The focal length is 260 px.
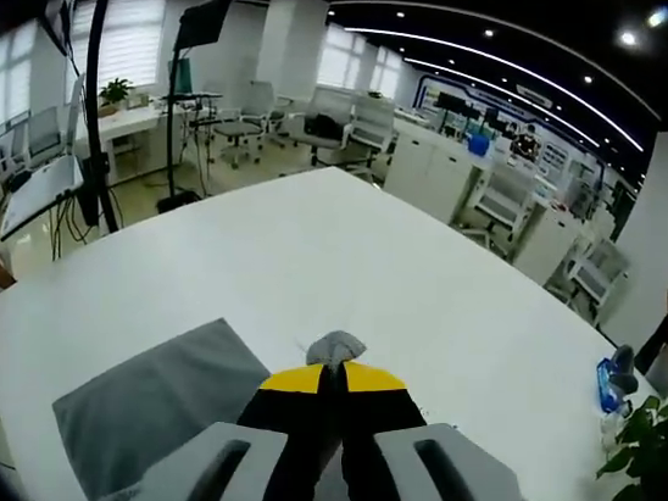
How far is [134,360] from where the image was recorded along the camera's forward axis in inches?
9.94

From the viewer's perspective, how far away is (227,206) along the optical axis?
59.3cm

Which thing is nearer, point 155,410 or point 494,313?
point 155,410

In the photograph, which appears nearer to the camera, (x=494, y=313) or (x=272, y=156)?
(x=494, y=313)

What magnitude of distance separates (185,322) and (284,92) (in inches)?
165.95

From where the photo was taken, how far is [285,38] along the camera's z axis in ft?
9.481

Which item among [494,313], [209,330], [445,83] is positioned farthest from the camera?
[445,83]

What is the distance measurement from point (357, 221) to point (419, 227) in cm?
19.2

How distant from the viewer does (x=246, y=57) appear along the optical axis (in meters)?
3.364

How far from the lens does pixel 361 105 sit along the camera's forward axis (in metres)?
2.370

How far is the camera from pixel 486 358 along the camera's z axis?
384 mm

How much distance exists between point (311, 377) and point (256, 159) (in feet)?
9.946

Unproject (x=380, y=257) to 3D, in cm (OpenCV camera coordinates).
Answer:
(10.2, 1.6, 55.7)

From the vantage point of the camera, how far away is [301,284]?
17.61 inches

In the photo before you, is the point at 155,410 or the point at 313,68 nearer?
the point at 155,410

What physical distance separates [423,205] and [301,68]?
310.2cm

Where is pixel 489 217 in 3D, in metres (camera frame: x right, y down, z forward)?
(1.401, -0.294, 2.020)

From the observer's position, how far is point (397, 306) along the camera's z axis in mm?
452

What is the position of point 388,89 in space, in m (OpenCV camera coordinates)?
(1.434, -4.155, 5.669)

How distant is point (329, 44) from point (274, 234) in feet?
17.740

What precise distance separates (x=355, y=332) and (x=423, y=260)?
0.286m

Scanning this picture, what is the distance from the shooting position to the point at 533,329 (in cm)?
46.3

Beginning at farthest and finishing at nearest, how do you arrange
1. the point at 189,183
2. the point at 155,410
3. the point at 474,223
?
1. the point at 474,223
2. the point at 189,183
3. the point at 155,410
